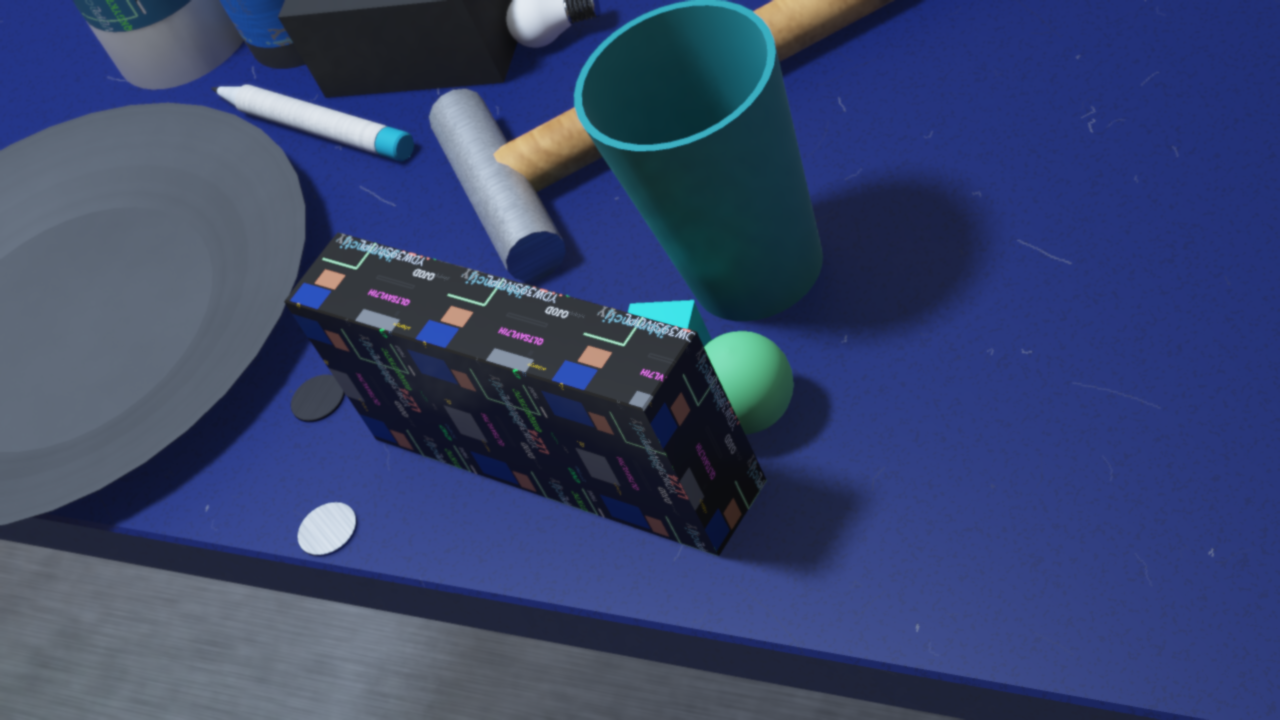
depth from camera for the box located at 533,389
~830 mm
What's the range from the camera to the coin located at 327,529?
~930 mm
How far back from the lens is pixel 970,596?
~814 mm
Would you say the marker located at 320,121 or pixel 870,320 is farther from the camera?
The marker located at 320,121
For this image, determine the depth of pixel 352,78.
~1095 mm
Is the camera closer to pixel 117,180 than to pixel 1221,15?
No
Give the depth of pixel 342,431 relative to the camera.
~965 mm
